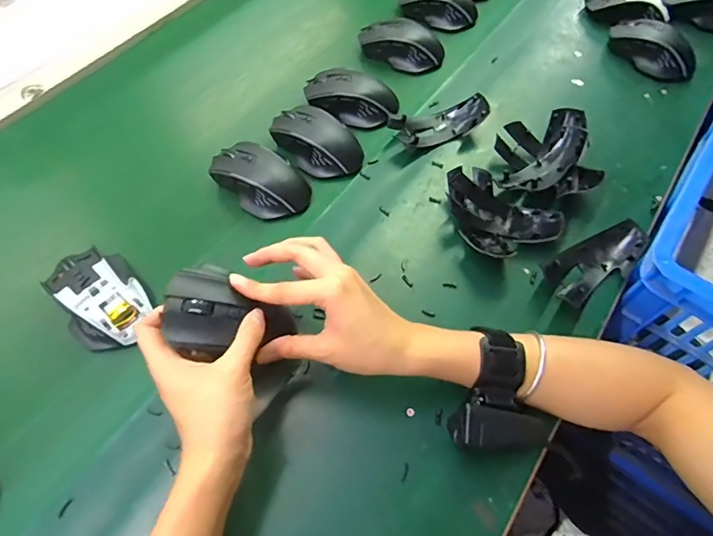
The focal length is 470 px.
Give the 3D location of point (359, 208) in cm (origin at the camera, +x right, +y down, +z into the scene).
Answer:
(0.4, -6.5, 51.6)

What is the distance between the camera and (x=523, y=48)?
2.166ft

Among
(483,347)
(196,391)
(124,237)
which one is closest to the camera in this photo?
(196,391)

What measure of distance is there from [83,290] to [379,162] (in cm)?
33.1

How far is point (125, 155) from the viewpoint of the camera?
863 mm

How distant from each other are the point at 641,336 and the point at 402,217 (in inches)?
11.53

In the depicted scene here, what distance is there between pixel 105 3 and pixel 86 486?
2.279 ft

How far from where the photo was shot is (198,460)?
1.009ft

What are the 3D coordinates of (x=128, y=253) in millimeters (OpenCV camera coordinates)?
(-439, -29, 918)

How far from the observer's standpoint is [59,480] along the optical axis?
1.254ft

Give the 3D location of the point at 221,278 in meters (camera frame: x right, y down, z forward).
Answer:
(-0.104, 0.008, 0.364)

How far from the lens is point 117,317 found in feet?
1.419

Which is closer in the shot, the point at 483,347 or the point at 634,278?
the point at 483,347

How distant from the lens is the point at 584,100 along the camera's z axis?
61.6 cm

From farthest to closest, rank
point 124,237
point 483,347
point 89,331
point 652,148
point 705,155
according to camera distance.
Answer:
point 124,237 > point 652,148 > point 705,155 > point 89,331 > point 483,347

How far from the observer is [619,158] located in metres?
0.573

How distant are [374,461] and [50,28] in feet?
2.441

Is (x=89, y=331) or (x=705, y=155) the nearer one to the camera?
(x=89, y=331)

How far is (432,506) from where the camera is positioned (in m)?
0.375

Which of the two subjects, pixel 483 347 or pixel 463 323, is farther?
pixel 463 323

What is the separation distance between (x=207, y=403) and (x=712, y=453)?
1.140 feet

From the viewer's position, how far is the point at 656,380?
15.19 inches

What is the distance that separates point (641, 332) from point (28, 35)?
2.908 ft
